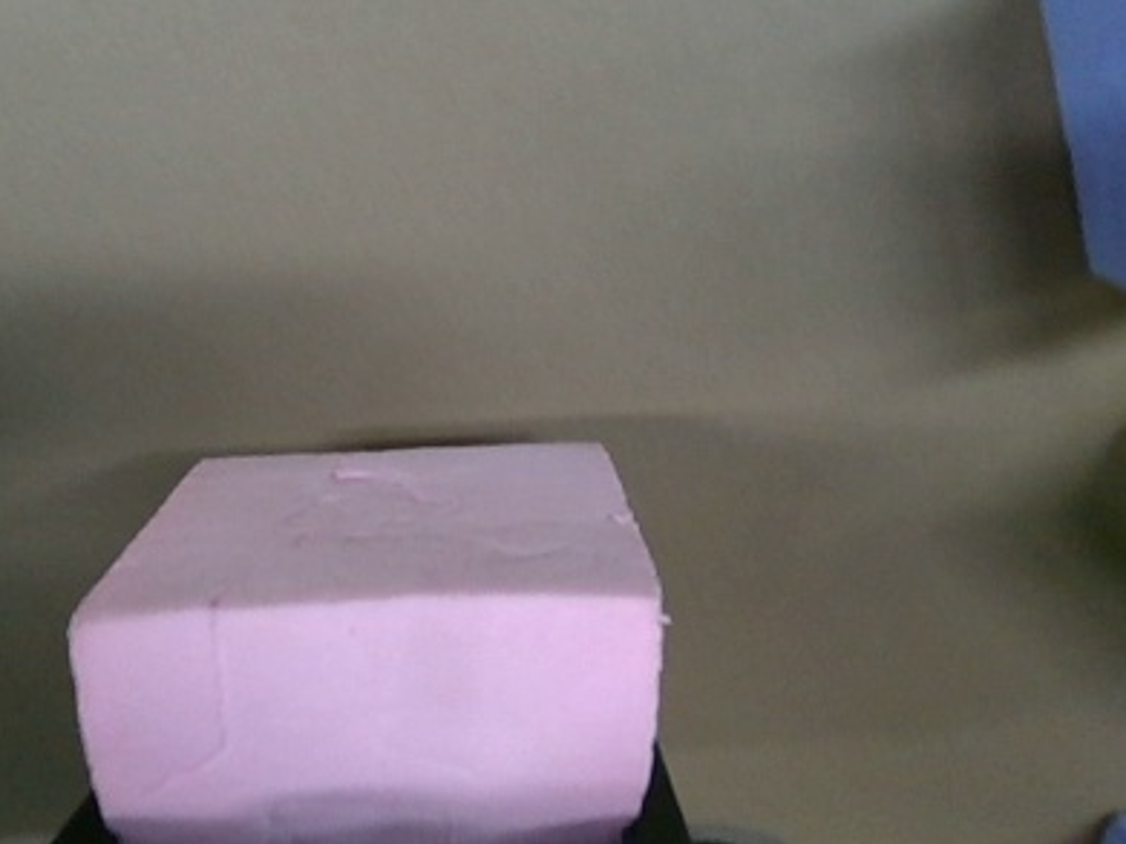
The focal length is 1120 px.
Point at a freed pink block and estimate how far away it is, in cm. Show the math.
Location: (367, 675)
Edges: (84, 740), (652, 740)
Size in pixels = 652 - 84 = 568 px
True size ≈ 6.3 cm
Depth = focal length * true size / size in pixels = 1120 * 6.3 / 568 = 12.4 cm
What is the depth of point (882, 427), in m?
0.205
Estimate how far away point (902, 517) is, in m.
0.210
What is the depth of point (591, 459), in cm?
17.0
